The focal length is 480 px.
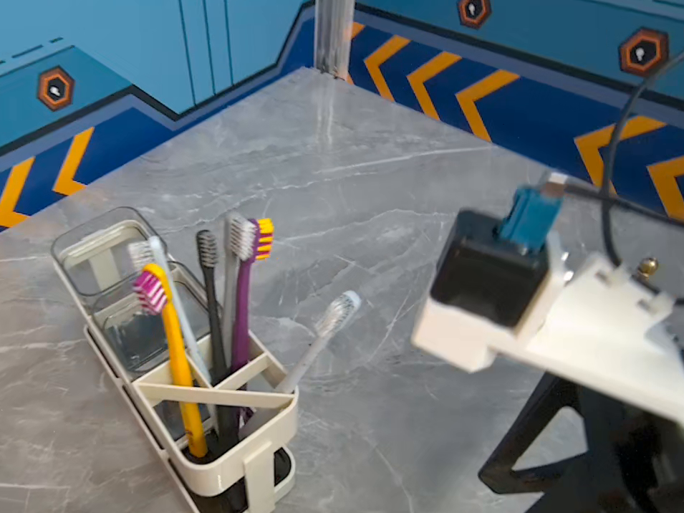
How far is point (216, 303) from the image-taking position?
0.297 meters

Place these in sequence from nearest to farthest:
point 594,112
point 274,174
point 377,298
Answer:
point 377,298 < point 274,174 < point 594,112

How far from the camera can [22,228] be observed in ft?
1.679

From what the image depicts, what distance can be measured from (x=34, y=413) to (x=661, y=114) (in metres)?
0.708

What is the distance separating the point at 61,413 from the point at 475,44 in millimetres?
660

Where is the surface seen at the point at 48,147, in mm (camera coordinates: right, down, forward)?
(-353, -125, 537)

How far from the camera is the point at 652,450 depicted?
176 mm

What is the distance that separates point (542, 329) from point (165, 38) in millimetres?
596

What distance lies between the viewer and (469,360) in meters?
0.188

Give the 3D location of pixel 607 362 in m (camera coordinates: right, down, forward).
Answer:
(0.085, 0.034, 0.179)

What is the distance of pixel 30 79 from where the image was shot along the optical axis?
492mm

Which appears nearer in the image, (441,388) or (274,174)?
(441,388)

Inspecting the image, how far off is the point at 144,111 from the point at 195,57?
10.0cm

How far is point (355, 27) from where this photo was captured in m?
0.828

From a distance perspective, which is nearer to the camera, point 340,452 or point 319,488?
point 319,488

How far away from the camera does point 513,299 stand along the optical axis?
177 mm

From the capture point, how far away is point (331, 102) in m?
0.742

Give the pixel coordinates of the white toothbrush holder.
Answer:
[235, 479]
